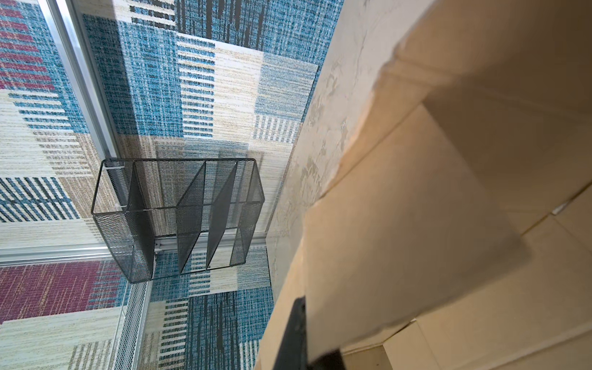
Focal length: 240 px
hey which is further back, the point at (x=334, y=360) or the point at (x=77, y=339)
The point at (x=77, y=339)
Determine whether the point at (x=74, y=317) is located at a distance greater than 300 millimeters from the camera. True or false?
True
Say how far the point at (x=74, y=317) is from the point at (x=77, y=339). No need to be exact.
57 millimeters
